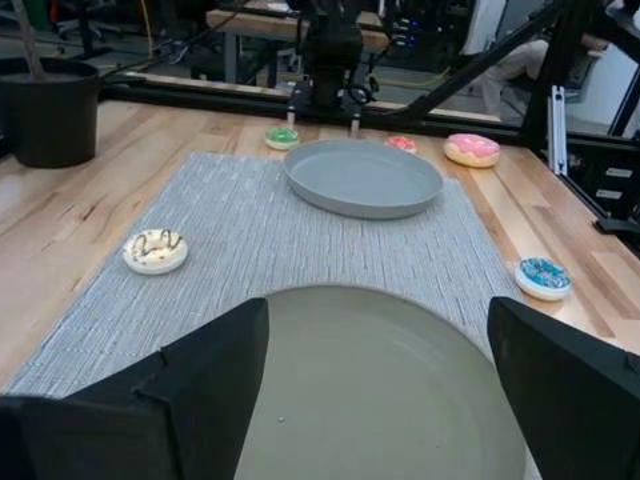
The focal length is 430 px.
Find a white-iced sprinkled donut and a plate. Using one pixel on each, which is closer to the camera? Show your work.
White-iced sprinkled donut: pixel (155, 247), depth ≈ 35.5 cm
Plate: pixel (362, 179), depth ≈ 55.3 cm
Comparison: 35.5 < 55.3
Closer to the camera: white-iced sprinkled donut
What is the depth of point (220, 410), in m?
0.076
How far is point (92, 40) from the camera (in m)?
4.498
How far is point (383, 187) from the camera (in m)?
0.536
